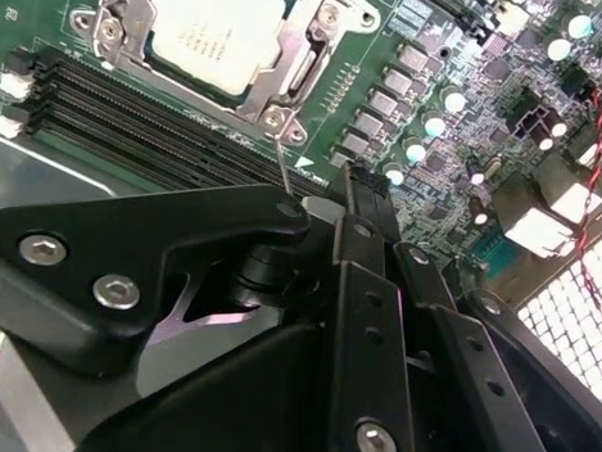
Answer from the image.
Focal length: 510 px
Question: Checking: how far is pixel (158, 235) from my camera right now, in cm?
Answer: 8.8 centimeters

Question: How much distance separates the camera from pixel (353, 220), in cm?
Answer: 12.5 centimeters

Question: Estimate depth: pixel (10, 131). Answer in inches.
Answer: 8.3 inches

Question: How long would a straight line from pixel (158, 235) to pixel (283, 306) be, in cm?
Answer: 3.6 centimeters

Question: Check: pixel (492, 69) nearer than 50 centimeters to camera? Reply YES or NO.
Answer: YES

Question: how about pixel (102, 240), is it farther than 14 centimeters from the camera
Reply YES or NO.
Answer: NO

